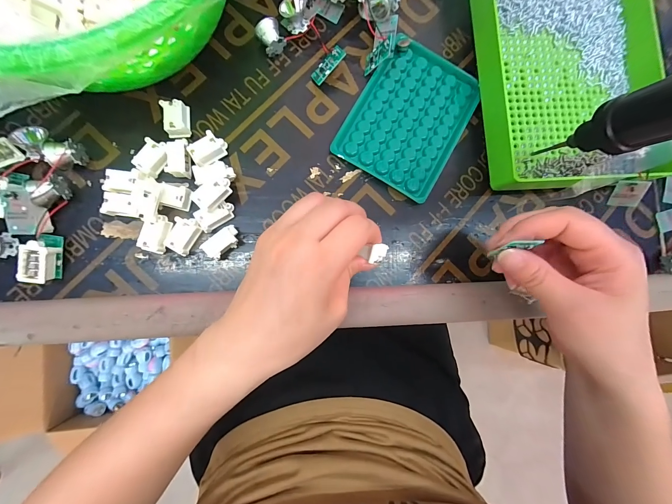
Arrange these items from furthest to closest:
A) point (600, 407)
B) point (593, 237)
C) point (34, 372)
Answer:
point (34, 372), point (600, 407), point (593, 237)

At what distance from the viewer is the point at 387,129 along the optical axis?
0.258m

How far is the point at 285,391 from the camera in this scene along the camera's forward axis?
1.018ft

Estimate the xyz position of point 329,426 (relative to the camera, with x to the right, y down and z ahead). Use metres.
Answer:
(-0.006, 0.167, 0.278)

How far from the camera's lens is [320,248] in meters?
0.161

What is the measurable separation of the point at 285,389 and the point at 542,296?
0.254 metres

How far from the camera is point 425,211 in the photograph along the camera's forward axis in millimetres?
259

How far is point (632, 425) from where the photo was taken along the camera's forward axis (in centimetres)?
19.4

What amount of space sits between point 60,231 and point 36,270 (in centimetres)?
3.4

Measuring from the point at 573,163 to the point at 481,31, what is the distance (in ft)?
0.461

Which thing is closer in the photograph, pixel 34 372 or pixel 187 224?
pixel 187 224

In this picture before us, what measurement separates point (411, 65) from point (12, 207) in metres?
0.333

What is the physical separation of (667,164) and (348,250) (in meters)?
0.285

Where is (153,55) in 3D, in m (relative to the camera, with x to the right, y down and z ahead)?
(-0.117, -0.126, 0.186)

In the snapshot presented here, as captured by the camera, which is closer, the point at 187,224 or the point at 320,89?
the point at 187,224

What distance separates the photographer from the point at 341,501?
8.94 inches

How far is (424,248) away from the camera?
0.842 feet

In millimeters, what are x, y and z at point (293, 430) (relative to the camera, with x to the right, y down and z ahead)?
(-42, 174, 284)

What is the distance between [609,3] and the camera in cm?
26.7

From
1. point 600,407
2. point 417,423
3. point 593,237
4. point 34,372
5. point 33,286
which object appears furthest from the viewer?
point 34,372

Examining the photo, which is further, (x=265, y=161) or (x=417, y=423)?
(x=417, y=423)

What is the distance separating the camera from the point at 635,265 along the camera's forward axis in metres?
0.165

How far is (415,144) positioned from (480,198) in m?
0.077
